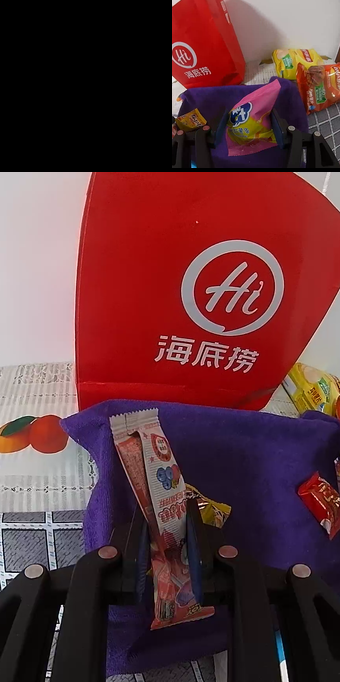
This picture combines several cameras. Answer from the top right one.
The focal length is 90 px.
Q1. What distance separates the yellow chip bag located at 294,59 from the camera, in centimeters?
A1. Maybe 23.0 centimeters.

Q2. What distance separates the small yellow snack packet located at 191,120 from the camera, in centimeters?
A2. Maybe 18.4 centimeters.

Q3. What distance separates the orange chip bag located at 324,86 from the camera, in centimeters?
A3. Maybe 16.8 centimeters.

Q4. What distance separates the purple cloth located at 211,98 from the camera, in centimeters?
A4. Maybe 24.5 centimeters.

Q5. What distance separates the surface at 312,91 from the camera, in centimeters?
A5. Maybe 17.3 centimeters.

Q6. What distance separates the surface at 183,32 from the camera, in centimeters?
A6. Maybe 11.4 centimeters.

